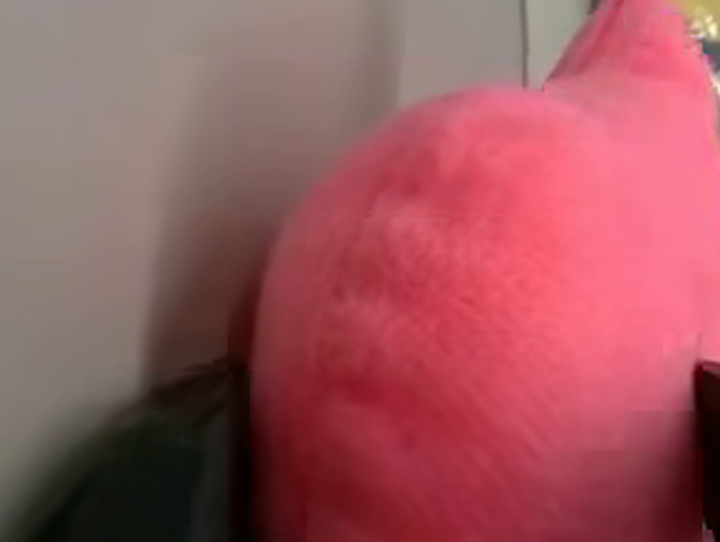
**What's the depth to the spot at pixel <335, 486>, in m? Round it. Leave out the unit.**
0.08

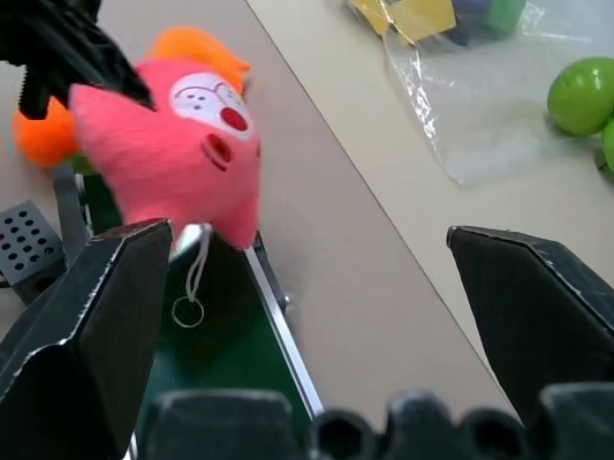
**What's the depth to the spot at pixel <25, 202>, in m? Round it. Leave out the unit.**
0.30

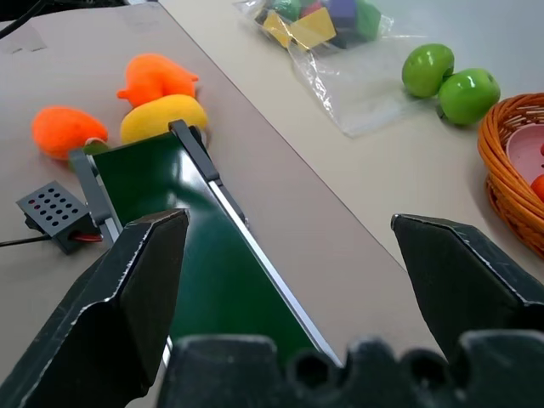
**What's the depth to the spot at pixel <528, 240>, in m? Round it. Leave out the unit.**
0.33

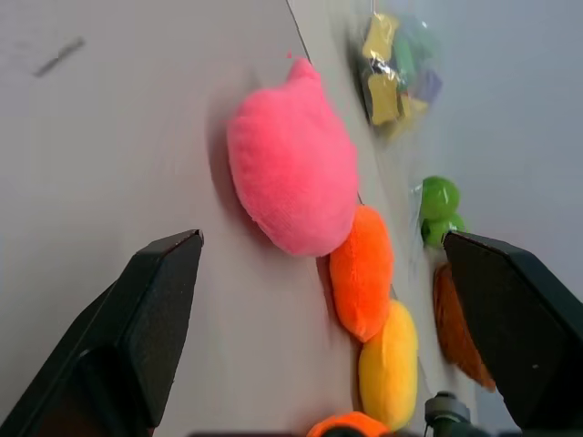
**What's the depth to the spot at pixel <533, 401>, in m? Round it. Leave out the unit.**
0.07

